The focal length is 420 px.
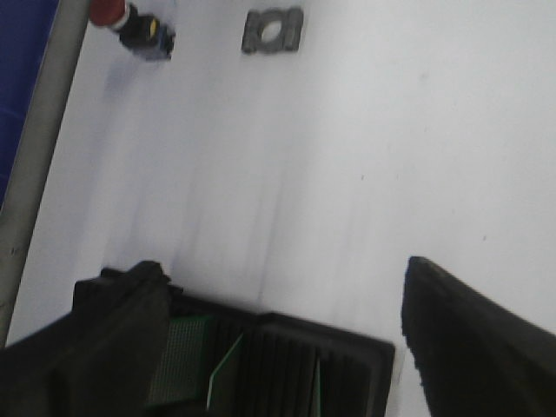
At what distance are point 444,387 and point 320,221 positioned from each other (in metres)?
0.24

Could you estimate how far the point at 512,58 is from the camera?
0.29 meters

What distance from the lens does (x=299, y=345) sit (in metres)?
0.28

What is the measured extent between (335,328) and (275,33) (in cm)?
25.0

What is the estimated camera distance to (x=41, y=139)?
455mm

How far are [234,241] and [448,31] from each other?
230 millimetres

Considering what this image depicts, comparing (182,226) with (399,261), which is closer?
(399,261)

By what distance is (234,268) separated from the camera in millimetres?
350

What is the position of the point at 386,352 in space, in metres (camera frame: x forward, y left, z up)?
(0.287, -0.072, -0.109)

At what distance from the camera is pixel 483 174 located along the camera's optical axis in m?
0.29

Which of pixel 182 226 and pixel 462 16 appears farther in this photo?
pixel 182 226

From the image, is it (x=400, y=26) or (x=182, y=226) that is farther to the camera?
(x=182, y=226)

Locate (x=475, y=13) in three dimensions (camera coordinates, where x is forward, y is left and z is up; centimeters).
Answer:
(31.0, -14.2, 12.7)

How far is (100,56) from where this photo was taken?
0.47m

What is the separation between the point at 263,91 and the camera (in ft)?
1.22

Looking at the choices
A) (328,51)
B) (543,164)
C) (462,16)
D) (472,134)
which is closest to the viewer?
(543,164)

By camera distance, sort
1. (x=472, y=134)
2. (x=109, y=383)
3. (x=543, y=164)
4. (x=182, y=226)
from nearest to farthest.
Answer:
(x=109, y=383) < (x=543, y=164) < (x=472, y=134) < (x=182, y=226)

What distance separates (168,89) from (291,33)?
5.33 inches

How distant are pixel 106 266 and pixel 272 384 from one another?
0.677 feet

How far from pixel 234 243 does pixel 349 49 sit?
7.27 inches

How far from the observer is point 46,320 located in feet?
1.39

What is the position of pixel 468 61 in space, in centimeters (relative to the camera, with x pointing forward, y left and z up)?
(30.5, -13.5, 9.1)

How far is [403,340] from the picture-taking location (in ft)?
0.94
